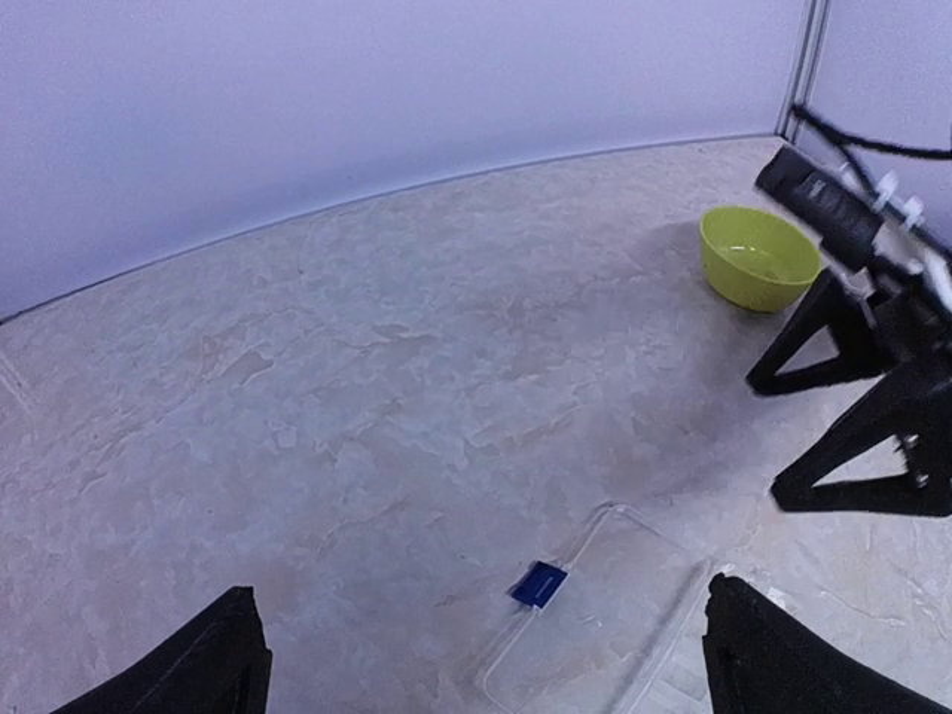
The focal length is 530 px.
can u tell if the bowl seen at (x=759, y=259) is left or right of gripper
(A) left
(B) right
B
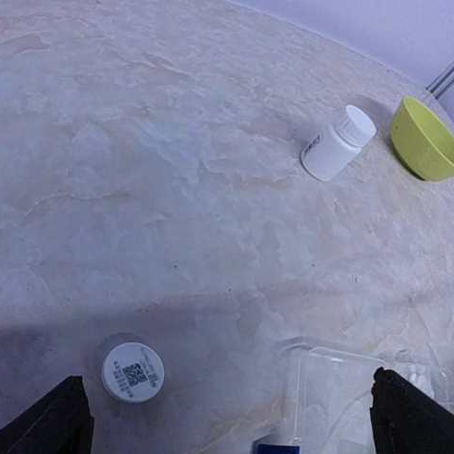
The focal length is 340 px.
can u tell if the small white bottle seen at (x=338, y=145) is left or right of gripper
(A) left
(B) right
B
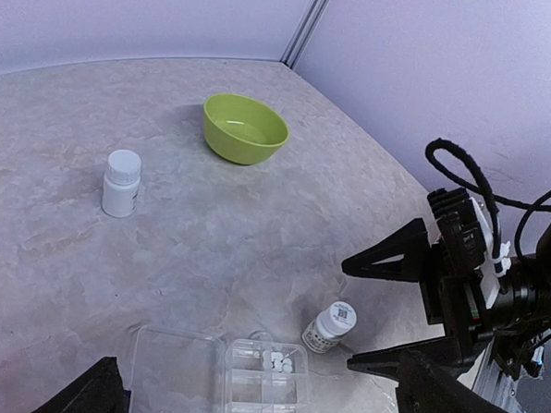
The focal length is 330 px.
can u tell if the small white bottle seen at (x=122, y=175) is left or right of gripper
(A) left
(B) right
A
